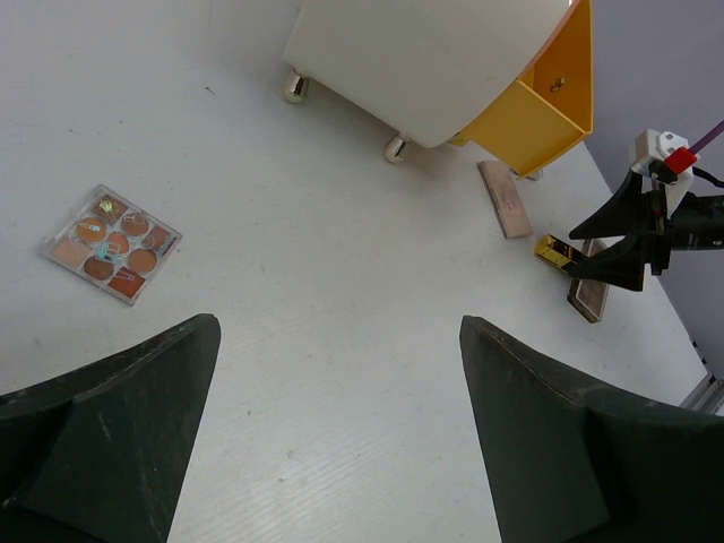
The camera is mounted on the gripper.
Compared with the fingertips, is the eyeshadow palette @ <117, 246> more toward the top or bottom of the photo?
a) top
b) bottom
a) top

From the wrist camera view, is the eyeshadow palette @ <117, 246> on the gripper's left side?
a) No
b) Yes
b) Yes

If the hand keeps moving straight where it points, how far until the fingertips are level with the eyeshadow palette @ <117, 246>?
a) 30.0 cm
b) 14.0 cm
b) 14.0 cm

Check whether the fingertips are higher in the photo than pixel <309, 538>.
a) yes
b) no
a) yes

